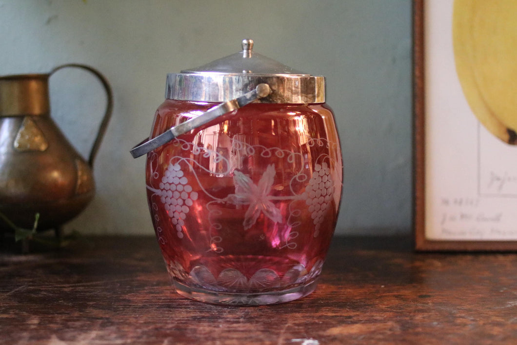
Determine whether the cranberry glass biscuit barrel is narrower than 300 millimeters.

yep

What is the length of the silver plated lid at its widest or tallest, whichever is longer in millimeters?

109 millimeters

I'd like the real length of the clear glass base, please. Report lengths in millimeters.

97 millimeters

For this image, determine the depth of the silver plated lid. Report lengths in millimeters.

554 millimeters

